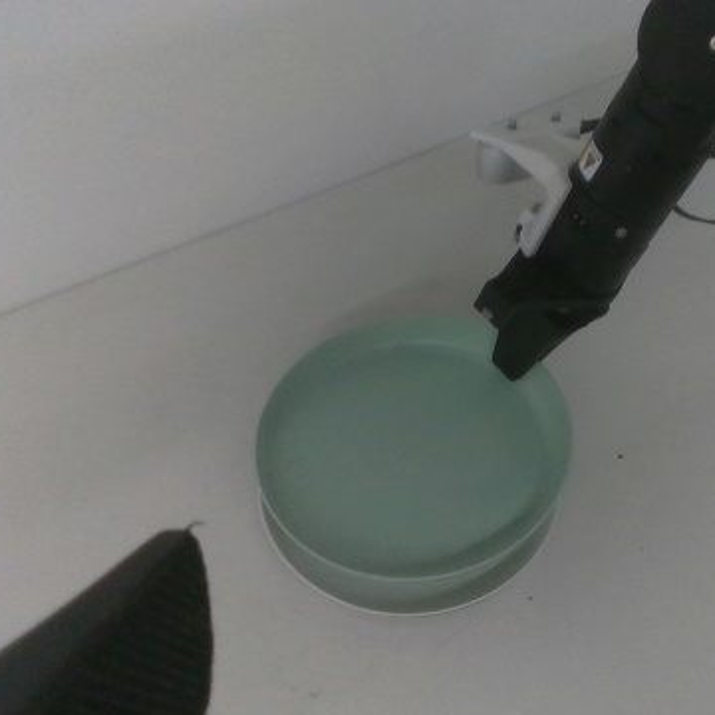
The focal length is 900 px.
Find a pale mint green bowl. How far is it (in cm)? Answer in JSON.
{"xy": [416, 449], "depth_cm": 58.4}
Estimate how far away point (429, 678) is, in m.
0.498
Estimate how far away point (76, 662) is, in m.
0.083
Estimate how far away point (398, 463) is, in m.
0.577
